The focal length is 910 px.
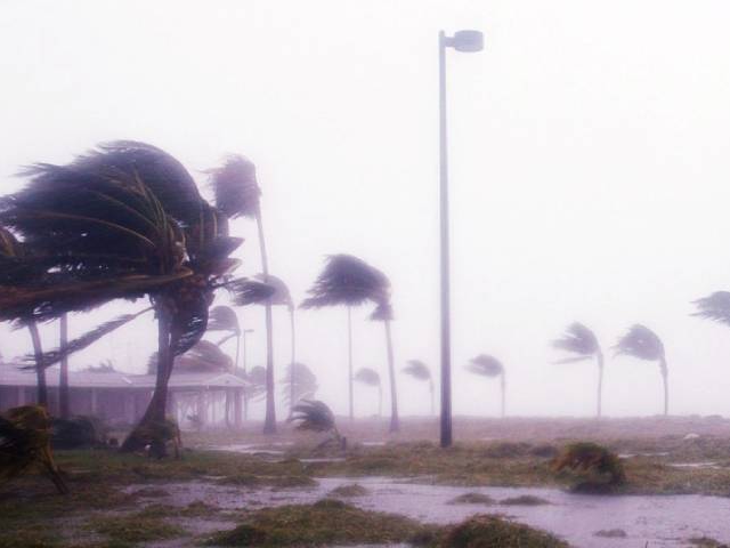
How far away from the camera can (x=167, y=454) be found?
19759 millimetres

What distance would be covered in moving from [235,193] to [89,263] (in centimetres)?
1673

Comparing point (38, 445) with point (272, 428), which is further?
point (272, 428)

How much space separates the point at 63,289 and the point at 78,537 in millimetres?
9204

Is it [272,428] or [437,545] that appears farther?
[272,428]

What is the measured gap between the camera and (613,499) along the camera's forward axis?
11.1 metres

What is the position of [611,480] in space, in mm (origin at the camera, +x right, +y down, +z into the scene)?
(3320, 2769, 12215)

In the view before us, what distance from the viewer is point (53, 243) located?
60.5 ft

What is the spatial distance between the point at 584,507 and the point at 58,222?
1185 cm

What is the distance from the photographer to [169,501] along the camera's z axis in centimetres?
1136

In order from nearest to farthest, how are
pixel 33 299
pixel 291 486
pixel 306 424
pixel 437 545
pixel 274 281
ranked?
pixel 437 545 → pixel 291 486 → pixel 33 299 → pixel 306 424 → pixel 274 281

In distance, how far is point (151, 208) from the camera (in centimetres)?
1817

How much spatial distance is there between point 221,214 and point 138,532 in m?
14.1

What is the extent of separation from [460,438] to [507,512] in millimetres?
21314

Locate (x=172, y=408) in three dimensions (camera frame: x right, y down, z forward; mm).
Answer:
(-11078, 7724, 52020)

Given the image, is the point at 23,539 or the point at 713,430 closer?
the point at 23,539

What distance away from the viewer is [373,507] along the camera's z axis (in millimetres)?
10682

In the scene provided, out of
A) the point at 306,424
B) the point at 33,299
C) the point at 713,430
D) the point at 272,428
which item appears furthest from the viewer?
the point at 272,428

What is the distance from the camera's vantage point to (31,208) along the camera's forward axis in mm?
17529

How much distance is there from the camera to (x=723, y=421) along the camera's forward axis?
43031mm

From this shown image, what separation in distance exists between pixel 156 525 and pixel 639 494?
243 inches

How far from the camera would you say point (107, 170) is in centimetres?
1800

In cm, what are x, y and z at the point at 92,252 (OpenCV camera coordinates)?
(-563, -44, 1866)
